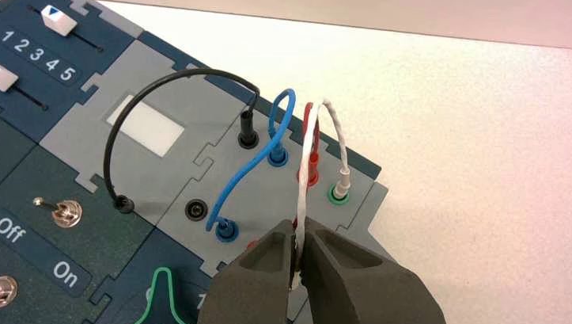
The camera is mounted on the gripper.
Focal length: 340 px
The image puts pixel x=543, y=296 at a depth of 283 millimetres.
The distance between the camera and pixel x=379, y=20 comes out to 354 millimetres.
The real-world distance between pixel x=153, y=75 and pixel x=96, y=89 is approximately 40 millimetres.
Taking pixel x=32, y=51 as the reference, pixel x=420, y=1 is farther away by 91 millimetres.
